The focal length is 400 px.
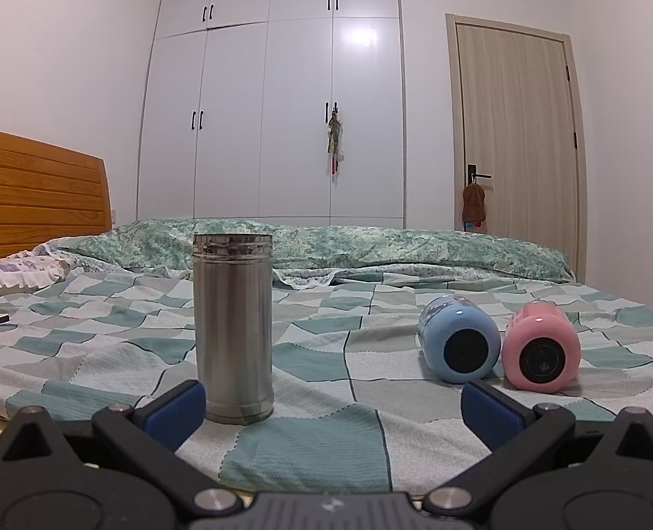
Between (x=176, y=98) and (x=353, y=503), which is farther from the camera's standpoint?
(x=176, y=98)

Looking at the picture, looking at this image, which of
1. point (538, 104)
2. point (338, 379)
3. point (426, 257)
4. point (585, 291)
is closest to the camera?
point (338, 379)

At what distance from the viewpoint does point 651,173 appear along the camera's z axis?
1567 mm

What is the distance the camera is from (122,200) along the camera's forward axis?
90.80 inches

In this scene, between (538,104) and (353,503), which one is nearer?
(353,503)

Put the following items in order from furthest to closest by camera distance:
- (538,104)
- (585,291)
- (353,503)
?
1. (538,104)
2. (585,291)
3. (353,503)

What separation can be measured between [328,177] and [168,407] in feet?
7.610

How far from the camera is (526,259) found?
1.158 m

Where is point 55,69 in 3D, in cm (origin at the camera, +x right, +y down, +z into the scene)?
(-135.3, -99.2, 149.2)

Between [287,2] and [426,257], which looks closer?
[426,257]

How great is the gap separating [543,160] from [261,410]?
8.317 feet

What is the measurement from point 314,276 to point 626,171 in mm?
1979

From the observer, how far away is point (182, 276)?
3.520 ft

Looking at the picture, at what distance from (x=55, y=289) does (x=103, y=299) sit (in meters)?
0.240

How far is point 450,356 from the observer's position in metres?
0.378

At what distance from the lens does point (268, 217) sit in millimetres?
2406

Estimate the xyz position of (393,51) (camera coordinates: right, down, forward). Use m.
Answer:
(0.415, -1.356, 2.273)

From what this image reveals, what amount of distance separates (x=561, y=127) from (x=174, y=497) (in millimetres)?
2832

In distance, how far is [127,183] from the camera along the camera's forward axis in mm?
2338

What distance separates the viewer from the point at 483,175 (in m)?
2.283

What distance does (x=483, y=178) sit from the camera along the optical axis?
228.4 cm

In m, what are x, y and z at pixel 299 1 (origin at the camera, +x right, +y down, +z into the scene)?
(-0.192, -1.788, 2.297)

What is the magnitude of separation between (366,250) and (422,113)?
1487 millimetres
